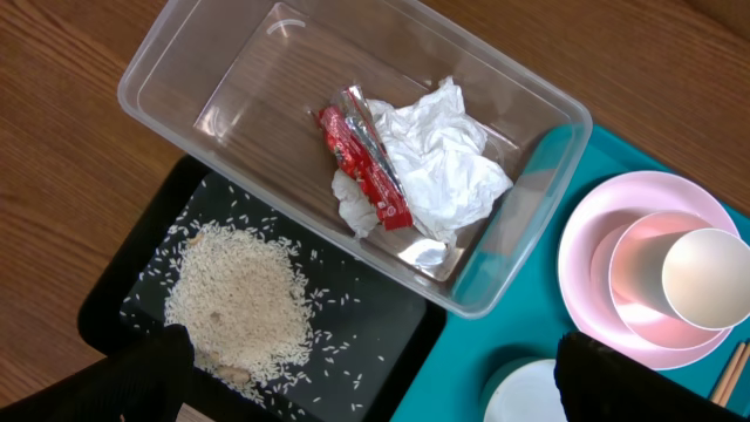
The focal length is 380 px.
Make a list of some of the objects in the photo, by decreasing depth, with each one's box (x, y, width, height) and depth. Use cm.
pink plate: [558, 171, 180, 198]; 37.8 cm
clear plastic container: [118, 0, 474, 318]; 37.2 cm
teal tray: [393, 127, 357, 295]; 37.2 cm
wooden chopstick: [710, 342, 36, 62]; 37.1 cm
black tray: [79, 157, 366, 265]; 36.4 cm
white lid: [484, 360, 83, 62]; 35.9 cm
white rice pile: [165, 224, 147, 178]; 35.5 cm
crumpled white tissue: [333, 76, 179, 169]; 34.0 cm
pink bowl: [592, 211, 129, 138]; 32.8 cm
red plastic wrapper: [318, 86, 96, 144]; 32.5 cm
white paper cup: [613, 229, 137, 100]; 28.6 cm

